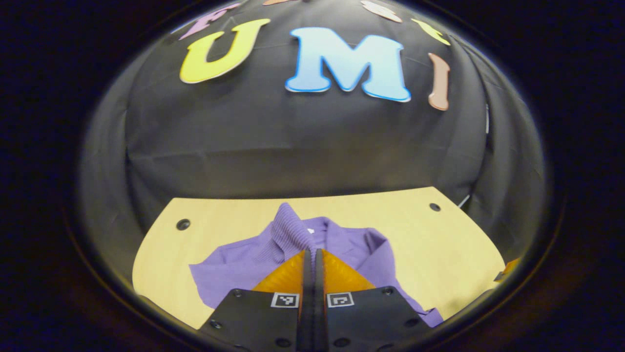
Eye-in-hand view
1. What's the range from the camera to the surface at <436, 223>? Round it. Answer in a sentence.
The distance from the camera to the surface at <436, 223> is 15 inches.
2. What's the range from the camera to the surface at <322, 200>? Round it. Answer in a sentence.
The distance from the camera to the surface at <322, 200> is 21 inches.
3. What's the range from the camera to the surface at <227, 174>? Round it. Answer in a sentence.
The distance from the camera to the surface at <227, 174> is 19 inches.
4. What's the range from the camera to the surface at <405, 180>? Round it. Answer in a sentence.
The distance from the camera to the surface at <405, 180> is 23 inches.
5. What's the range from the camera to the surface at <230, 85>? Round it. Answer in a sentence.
The distance from the camera to the surface at <230, 85> is 14 inches.
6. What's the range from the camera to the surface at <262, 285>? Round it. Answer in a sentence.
The distance from the camera to the surface at <262, 285> is 3 inches.
